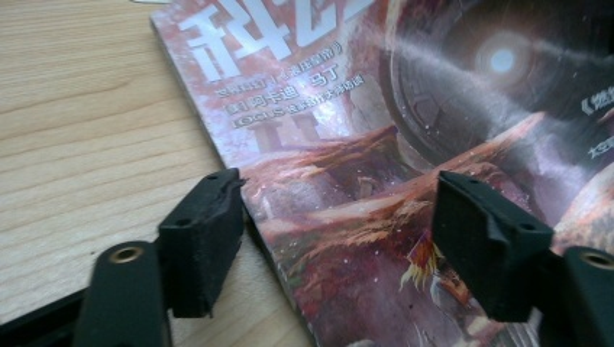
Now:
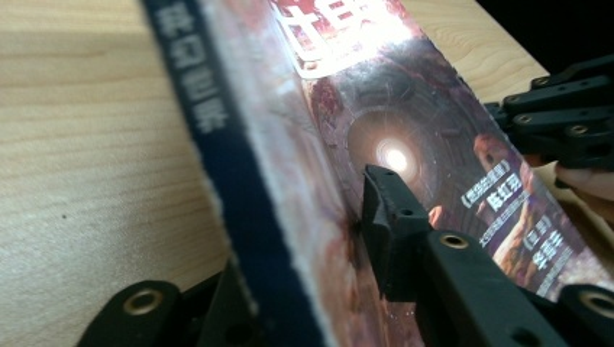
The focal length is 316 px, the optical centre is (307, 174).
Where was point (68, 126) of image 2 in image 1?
[95, 160]
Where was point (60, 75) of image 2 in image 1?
[87, 112]
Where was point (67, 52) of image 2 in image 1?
[93, 89]
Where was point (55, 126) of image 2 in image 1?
[83, 162]
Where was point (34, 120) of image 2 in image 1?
[63, 159]
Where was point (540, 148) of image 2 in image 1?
moved
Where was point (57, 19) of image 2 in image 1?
[84, 60]
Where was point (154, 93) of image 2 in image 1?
[177, 114]
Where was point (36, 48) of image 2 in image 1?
[66, 90]
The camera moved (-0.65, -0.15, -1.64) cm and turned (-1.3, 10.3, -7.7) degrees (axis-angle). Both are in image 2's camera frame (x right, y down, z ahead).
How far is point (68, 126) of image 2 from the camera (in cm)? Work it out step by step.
Same point in image 1: (95, 160)
Lens distortion: small
With the camera's turn undone = (95, 160) rotated by (1.3, -10.3, 7.7) degrees = (5, 113)
Parallax in x = 5 − 68 = -63 px
Pixels from centre = 5 − 307 = -302 px
Depth = (focal length × move right − pixels from centre × move ahead) ÷ parallax = (316 × (-0.65) − (-302) × (-1.64)) ÷ (-63) = (-205.4 − 495.28) ÷ (-63) = -700.68 ÷ (-63) = 11.1 cm
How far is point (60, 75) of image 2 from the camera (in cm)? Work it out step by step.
Same point in image 1: (87, 112)
Lens distortion: small
With the camera's turn undone = (87, 112) rotated by (1.3, -10.3, 7.7) degrees = (1, 56)
Parallax in x = 1 − 60 = -59 px
Pixels from centre = 1 − 307 = -306 px
Depth = (focal length × move right − pixels from centre × move ahead) ÷ parallax = (316 × (-0.65) − (-306) × (-1.64)) ÷ (-59) = (-205.4 − 501.84) ÷ (-59) = -707.24 ÷ (-59) = 12.0 cm
